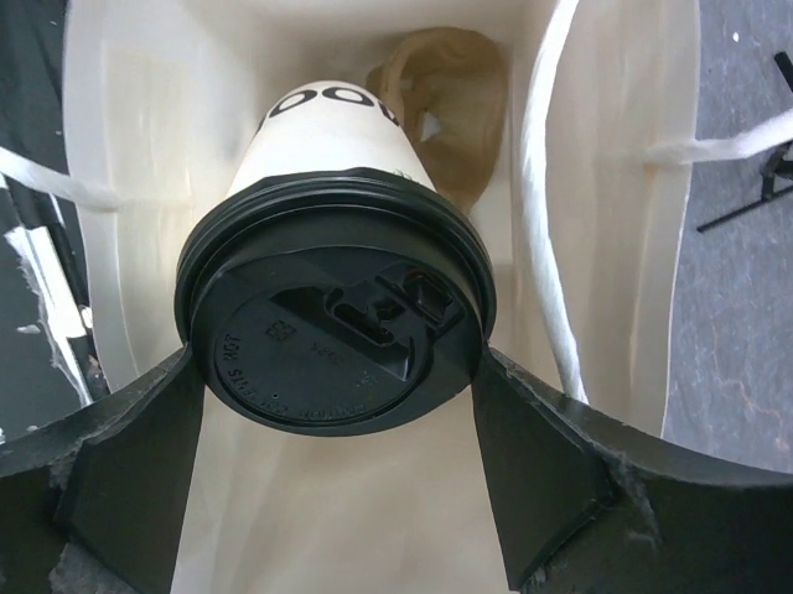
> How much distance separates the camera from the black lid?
approximately 124 mm
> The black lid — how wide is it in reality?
approximately 81 mm
